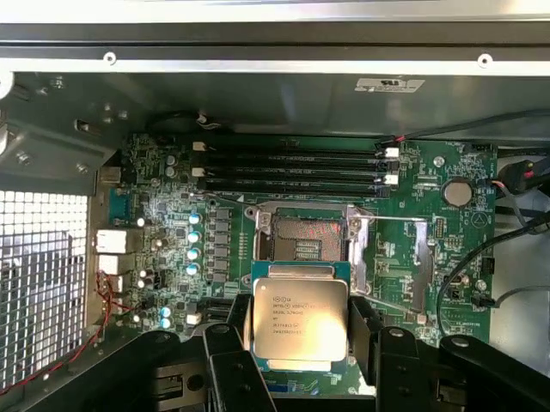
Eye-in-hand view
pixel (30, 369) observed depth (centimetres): 20.4
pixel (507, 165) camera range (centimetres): 27.7
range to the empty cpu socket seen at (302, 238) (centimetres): 27.0
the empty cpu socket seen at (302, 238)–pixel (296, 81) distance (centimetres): 13.4
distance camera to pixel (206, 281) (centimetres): 28.4
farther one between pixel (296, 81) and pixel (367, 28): pixel (296, 81)
